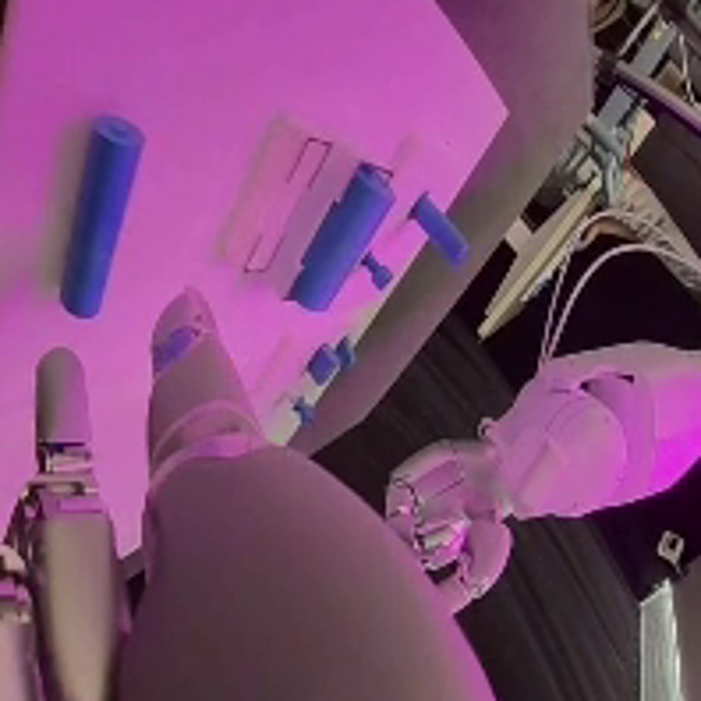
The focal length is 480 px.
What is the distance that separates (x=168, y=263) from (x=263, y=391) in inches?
7.11

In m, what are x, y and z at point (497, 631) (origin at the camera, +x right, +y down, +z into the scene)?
(0.508, 0.663, 1.415)

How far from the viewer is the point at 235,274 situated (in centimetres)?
22.2

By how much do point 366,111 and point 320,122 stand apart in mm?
33

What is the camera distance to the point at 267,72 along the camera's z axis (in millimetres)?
160

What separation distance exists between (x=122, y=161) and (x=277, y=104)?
7.8cm

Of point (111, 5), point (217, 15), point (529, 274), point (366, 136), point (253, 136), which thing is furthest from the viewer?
point (529, 274)

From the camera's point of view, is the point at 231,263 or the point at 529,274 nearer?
the point at 231,263

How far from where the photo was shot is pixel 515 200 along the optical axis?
2.165 ft

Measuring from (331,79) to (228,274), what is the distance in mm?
83

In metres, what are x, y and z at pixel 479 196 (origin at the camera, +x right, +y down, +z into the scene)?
(0.137, -0.127, 0.504)

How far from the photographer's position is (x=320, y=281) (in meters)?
0.234

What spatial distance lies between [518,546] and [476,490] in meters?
1.554

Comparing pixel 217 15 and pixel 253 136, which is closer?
pixel 217 15

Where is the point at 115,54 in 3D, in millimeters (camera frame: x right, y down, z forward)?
(-54, -65, 108)

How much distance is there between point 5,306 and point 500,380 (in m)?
2.702

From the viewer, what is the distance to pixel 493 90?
34.5 cm

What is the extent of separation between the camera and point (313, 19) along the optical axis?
163mm

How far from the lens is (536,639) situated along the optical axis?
5.244 ft

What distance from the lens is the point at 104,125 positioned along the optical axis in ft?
0.362

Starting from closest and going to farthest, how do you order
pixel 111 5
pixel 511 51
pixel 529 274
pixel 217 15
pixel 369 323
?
pixel 111 5, pixel 217 15, pixel 511 51, pixel 369 323, pixel 529 274

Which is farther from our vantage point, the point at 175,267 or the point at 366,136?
the point at 366,136

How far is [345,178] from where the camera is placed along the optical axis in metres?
0.209
